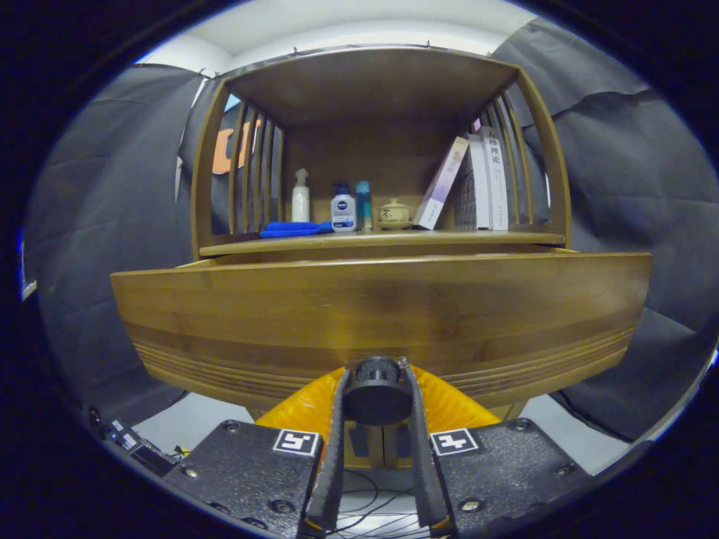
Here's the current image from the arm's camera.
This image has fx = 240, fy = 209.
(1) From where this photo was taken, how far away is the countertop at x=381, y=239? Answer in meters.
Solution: roughly 0.275 m
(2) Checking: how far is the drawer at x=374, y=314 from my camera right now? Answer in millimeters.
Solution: roughly 137 mm
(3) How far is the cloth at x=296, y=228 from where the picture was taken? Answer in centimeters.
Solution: roughly 49.2 cm
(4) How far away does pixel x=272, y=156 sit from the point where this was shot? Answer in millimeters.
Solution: roughly 517 mm
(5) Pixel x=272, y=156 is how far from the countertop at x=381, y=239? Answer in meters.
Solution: roughly 0.453 m
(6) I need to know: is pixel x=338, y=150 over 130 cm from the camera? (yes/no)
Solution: no
